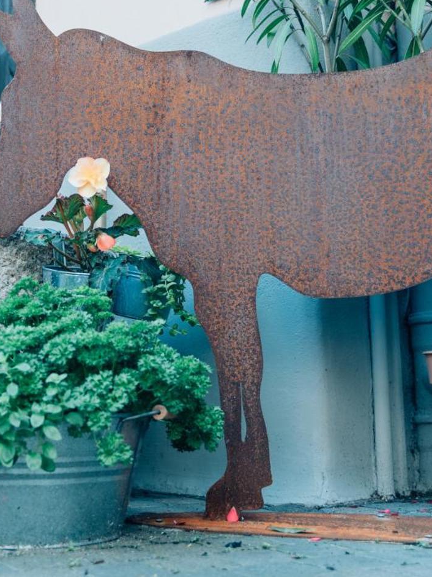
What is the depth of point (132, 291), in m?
2.434
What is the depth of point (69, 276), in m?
2.400
